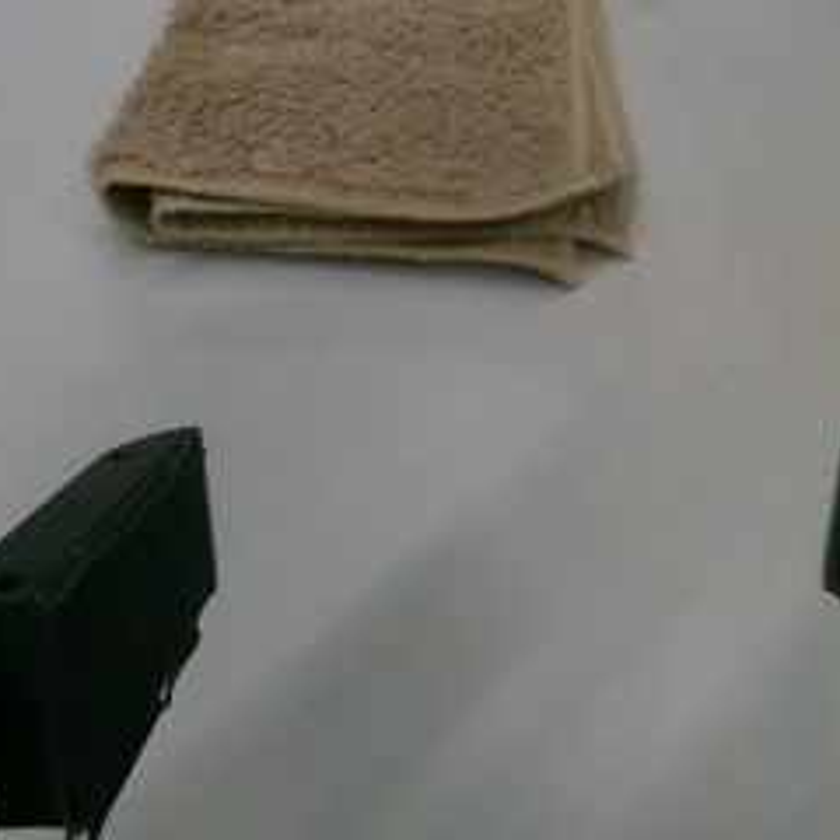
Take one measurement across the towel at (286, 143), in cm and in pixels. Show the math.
Actual span ≈ 13.5 cm
Edge pixels: (99, 143), (631, 143)
Apparent span = 631 - 99 = 532 px
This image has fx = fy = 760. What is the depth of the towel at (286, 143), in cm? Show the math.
Distance = focal length × actual span / apparent span = 760 × 13.5 / 532 = 19.3 cm
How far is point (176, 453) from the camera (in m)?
0.089
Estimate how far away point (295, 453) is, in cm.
16.7
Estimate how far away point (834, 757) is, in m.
0.138
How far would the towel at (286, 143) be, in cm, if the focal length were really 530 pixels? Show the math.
Distance = focal length × actual span / apparent span = 530 × 13.5 / 532 = 13.4 cm
